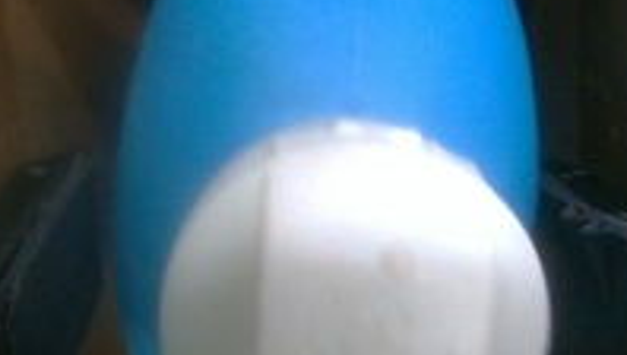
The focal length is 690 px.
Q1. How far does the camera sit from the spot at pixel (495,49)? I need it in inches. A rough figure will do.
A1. The camera is 3 in from the spot at pixel (495,49).

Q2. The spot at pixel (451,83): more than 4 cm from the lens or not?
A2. Yes.

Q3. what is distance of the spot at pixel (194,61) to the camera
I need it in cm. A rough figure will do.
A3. I'd say 8 cm.

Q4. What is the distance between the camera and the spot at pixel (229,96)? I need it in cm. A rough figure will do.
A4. The camera is 7 cm from the spot at pixel (229,96).

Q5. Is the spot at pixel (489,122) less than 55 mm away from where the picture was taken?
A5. No.

